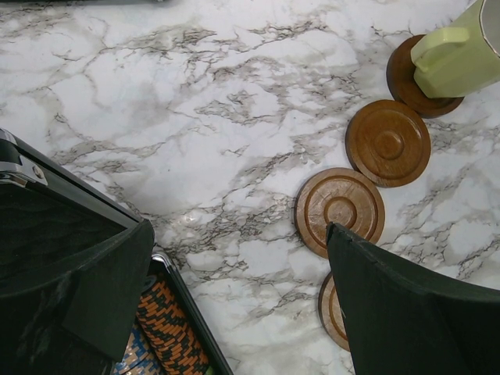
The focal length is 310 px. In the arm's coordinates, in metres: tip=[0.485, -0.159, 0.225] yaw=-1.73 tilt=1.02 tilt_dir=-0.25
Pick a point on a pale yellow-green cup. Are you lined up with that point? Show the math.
Pale yellow-green cup: pixel (455, 58)
Going straight down, the gripper lands at: (219, 232)
Error right in the image ≈ 0.233 m
Error up in the image ≈ 0.174 m
Image right, in the arm's axes = (cos(yaw), sin(yaw)) = (cos(-1.73), sin(-1.73)) = (-0.159, -0.987)
Image up, in the arm's axes = (-sin(yaw), cos(yaw)) = (0.987, -0.159)
Move = error right × image right + error up × image up = 0.233 × (-0.159, -0.987) + 0.174 × (0.987, -0.159) = (0.135, -0.258) m
Goal = tip + move = (0.485, -0.159) + (0.135, -0.258) = (0.620, -0.417) m
Length of the move = √(0.135² + (-0.258)²) = 0.291 m
Lined up (within 0.02 m)? 0.291 ≥ 0.02, so no
